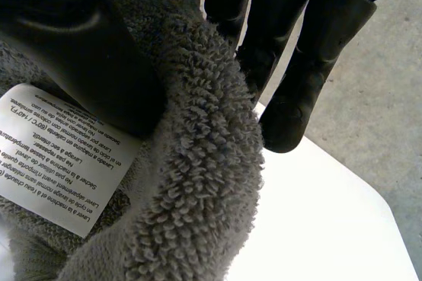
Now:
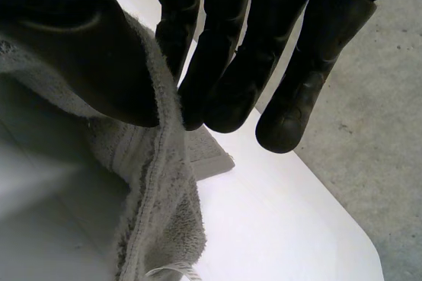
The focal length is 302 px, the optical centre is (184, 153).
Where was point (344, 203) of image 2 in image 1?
[341, 159]
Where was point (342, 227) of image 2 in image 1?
[342, 182]
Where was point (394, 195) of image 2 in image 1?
[392, 138]
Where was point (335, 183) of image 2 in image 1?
[327, 139]
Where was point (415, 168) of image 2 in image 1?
[408, 104]
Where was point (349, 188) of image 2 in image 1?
[343, 141]
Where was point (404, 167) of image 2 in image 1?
[396, 106]
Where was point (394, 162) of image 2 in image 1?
[384, 102]
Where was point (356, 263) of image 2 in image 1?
[363, 216]
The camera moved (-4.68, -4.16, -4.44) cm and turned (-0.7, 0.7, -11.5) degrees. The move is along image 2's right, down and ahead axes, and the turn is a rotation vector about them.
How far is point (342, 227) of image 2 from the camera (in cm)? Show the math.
In image 1: (342, 182)
Lens distortion: small
Without the rotation = (342, 182) rotated by (0.7, -0.7, 11.5) degrees = (329, 208)
Shift in y = 208 − 227 = -19 px
Pixels from centre = 208 − 153 = 55 px
Depth = (focal length × move down − pixels from centre × move ahead) ÷ shift = (302 × (-4.16) − 55 × (-4.44)) ÷ (-19) = (-1256.32 − (-244.2)) ÷ (-19) = -1012.12 ÷ (-19) = 53.3 cm
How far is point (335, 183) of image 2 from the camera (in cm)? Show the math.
In image 1: (327, 139)
Lens distortion: small
Without the rotation = (327, 139) rotated by (0.7, -0.7, 11.5) degrees = (323, 164)
Shift in y = 164 − 183 = -19 px
Pixels from centre = 164 − 153 = 11 px
Depth = (focal length × move down − pixels from centre × move ahead) ÷ shift = (302 × (-4.16) − 11 × (-4.44)) ÷ (-19) = (-1256.32 − (-48.84)) ÷ (-19) = -1207.48 ÷ (-19) = 63.6 cm
